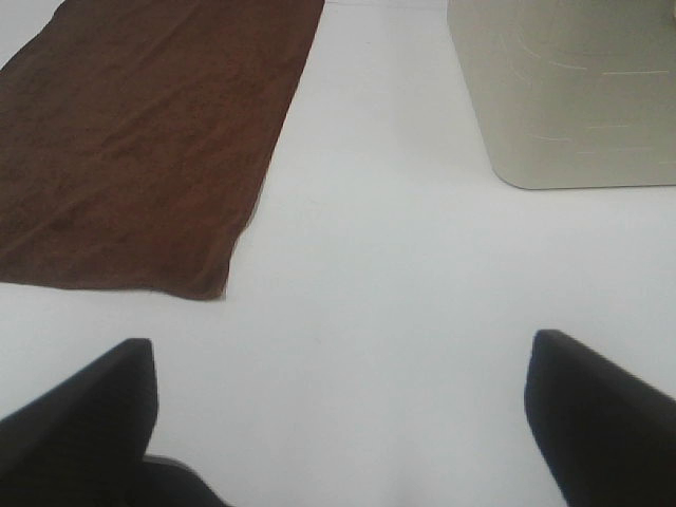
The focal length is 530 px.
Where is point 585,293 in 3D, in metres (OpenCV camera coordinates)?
(0.186, 0.043, 0.401)

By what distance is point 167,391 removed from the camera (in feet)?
1.179

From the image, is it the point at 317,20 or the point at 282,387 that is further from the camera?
the point at 317,20

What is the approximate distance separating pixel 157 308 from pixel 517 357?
26.3 centimetres

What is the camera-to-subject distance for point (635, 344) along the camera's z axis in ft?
1.228

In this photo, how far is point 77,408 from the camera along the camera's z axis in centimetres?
8.7

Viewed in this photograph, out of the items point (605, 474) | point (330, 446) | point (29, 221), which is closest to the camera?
point (605, 474)

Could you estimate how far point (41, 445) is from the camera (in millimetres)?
77

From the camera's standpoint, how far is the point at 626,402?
0.281 feet

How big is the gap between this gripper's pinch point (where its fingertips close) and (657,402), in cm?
6.2

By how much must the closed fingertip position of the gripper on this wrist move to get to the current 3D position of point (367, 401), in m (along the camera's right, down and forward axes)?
(0.019, 0.080, 0.232)

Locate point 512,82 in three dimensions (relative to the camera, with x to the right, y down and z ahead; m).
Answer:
(0.132, -0.115, 0.403)

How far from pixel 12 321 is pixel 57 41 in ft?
1.180

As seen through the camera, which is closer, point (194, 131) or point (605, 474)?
point (605, 474)

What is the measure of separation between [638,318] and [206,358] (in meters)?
0.312

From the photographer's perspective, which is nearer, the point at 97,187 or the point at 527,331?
the point at 527,331

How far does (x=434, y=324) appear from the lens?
387 mm

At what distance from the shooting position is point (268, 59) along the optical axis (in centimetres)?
58.9

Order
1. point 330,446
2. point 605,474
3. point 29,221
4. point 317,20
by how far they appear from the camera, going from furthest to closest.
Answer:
point 317,20
point 29,221
point 330,446
point 605,474

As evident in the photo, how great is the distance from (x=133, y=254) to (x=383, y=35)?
382 mm

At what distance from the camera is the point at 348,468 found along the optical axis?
327 mm

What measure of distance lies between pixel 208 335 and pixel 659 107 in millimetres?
363

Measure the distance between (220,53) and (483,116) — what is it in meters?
0.300

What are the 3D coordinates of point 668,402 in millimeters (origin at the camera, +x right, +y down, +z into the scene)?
(54, 27, 87)

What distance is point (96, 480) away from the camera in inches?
3.65

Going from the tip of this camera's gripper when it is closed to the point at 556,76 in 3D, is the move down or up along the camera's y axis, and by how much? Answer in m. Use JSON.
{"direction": "up", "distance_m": 0.140}

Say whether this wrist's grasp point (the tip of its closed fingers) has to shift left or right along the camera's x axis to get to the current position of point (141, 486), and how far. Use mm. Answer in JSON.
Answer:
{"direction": "left", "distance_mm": 117}
